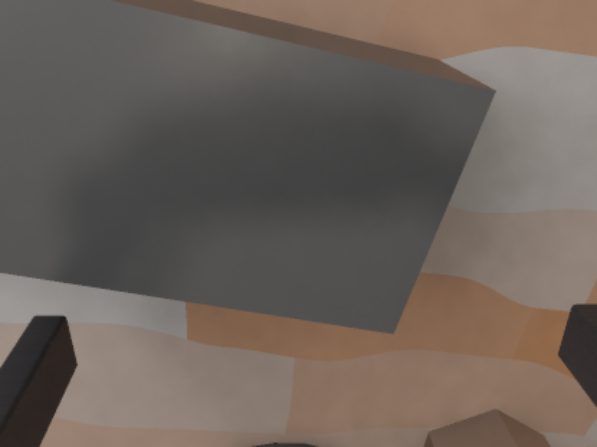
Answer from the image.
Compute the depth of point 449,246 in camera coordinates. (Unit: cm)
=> 13.1 cm
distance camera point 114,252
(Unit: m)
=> 0.091 m
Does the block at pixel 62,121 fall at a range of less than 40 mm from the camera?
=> no
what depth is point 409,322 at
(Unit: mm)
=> 143 mm
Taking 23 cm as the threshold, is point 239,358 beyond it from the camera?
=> no
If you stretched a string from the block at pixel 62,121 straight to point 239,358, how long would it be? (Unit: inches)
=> 3.5 in
